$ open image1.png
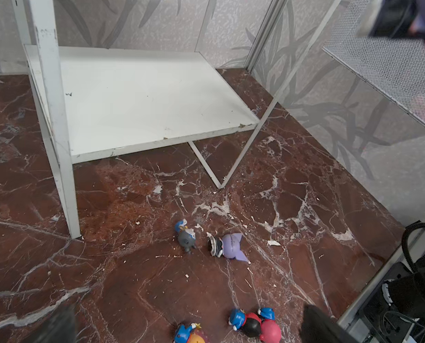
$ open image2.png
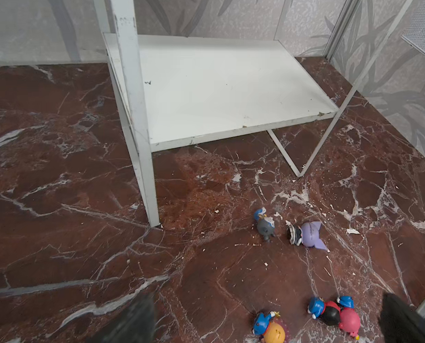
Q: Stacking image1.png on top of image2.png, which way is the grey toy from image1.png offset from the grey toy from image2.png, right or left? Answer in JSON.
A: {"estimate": "left"}
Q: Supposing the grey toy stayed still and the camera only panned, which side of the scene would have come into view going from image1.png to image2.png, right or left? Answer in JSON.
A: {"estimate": "left"}
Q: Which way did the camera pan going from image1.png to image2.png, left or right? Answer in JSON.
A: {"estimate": "left"}
